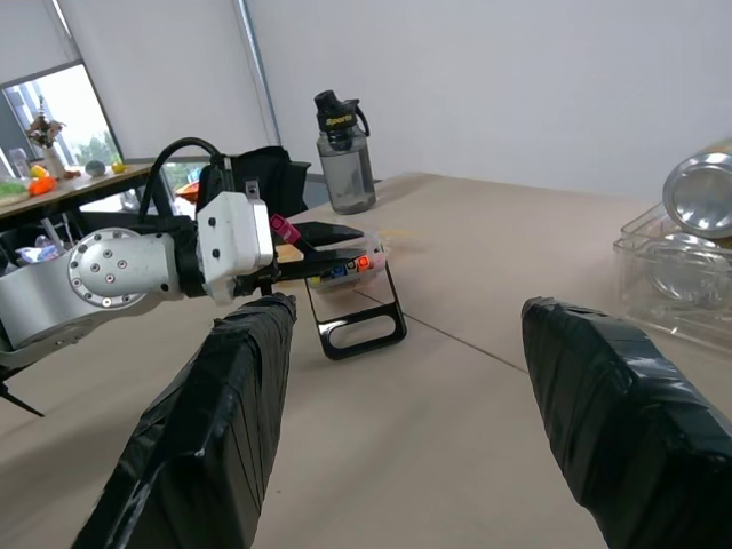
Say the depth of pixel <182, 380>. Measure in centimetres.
6.5 centimetres from the camera.

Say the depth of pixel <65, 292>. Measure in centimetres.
29.0 centimetres from the camera.

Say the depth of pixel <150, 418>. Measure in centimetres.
6.2 centimetres from the camera.

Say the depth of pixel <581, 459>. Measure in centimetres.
7.3 centimetres from the camera.

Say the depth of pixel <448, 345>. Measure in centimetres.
37.3 centimetres from the camera.

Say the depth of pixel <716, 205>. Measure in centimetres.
29.0 centimetres from the camera.

